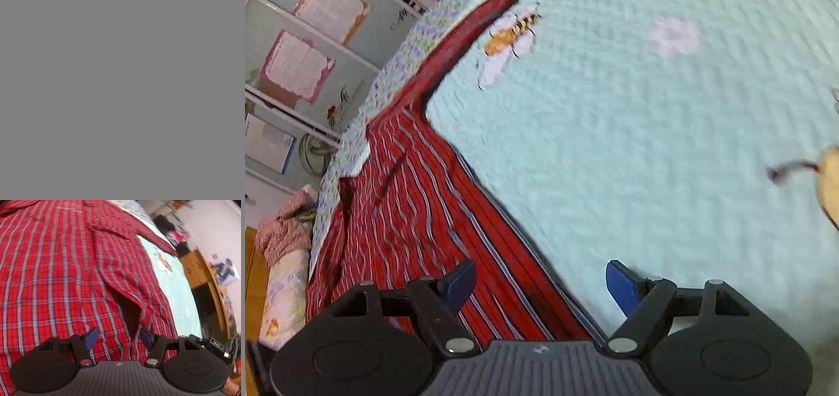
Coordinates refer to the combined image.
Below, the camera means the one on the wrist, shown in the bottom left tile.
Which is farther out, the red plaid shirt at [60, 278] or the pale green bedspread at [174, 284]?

pale green bedspread

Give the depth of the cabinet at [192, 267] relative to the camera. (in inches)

40.4

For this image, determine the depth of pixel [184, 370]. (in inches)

1.8

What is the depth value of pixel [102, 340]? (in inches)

6.9

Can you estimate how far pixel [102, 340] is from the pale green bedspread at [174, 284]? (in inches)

16.9

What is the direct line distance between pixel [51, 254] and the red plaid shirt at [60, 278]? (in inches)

2.2

